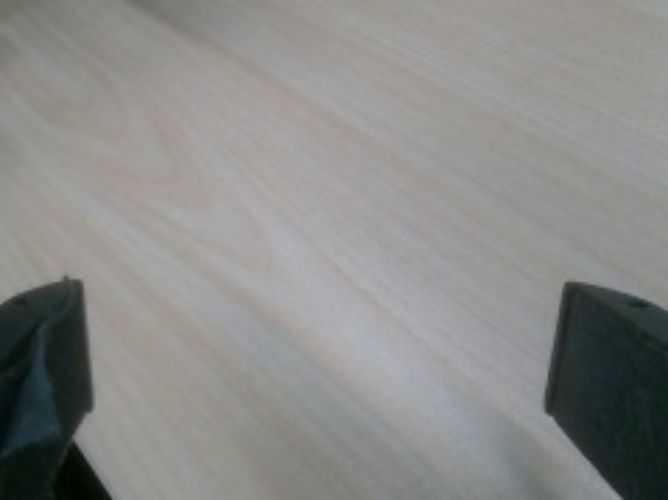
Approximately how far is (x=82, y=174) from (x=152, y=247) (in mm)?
41

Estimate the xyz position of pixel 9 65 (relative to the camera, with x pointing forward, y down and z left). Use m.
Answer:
(0.217, -0.070, 0.122)

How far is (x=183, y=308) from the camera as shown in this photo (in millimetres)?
148

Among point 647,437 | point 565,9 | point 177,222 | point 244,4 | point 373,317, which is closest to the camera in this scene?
point 647,437

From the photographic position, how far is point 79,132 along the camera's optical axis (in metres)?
0.191

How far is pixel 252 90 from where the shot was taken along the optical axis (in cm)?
18.9

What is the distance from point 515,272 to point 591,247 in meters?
0.018

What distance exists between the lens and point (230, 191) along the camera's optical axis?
168mm

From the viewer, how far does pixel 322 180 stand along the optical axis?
0.165 metres

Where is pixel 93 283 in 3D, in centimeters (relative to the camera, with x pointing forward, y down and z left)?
(15.6, 0.9, 6.4)

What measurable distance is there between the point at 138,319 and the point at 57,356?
7.0 cm

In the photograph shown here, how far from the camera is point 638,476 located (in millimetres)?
81

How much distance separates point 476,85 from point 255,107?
0.064 meters

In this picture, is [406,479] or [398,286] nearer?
[406,479]

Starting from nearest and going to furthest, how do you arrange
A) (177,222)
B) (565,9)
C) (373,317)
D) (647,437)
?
(647,437), (373,317), (177,222), (565,9)

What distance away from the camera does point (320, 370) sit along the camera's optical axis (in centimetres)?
13.5

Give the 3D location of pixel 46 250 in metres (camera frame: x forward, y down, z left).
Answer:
(0.165, 0.000, 0.082)

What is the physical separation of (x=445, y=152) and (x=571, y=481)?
8.5cm

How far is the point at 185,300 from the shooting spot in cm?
15.0

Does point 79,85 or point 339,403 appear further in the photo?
point 79,85

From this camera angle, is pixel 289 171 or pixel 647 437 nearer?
pixel 647 437

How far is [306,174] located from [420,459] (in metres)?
0.081

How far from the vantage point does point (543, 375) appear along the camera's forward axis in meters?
0.128
